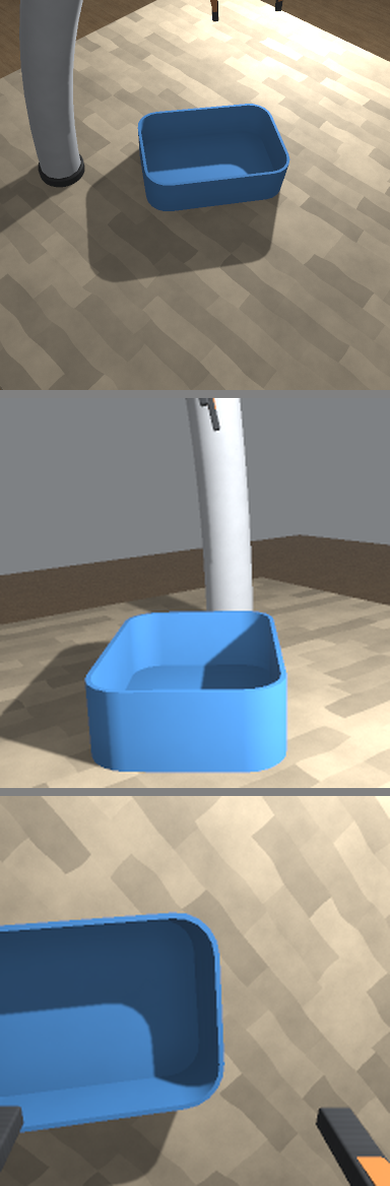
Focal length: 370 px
Depth to the bin at <70, 1020>, please. Use cm.
Answer: Roughly 41.2 cm from the viewpoint.
Which is nearer in depth, pixel <233, 1120> or pixel <154, 796>?
Answer: Should be pixel <154, 796>.
Tell me the distance between the camera and pixel <342, 903>. Use cm.
Answer: It's roughly 48.0 cm from the lens.
camera to pixel <257, 1117> distance pls
Use cm.
Answer: 49.9 cm.
Find the distance between pixel <23, 975> and the camera. Use cm.
Answer: Roughly 39.1 cm.
If I'm looking through this camera, how far away is pixel <220, 819>? Use cm.
Answer: It's 42.5 cm away.
